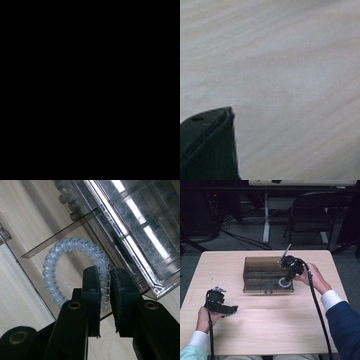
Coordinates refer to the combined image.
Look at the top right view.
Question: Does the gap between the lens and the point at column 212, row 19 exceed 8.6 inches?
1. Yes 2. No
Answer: 2.

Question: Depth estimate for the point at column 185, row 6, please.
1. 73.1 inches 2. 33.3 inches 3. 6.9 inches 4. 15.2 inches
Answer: 3.

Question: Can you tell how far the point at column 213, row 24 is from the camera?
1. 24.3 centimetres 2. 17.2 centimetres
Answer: 2.

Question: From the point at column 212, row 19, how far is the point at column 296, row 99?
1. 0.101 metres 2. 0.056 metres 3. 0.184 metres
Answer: 2.

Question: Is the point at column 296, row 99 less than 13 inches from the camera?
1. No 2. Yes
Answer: 2.

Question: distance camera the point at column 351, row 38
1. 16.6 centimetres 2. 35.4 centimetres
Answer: 1.

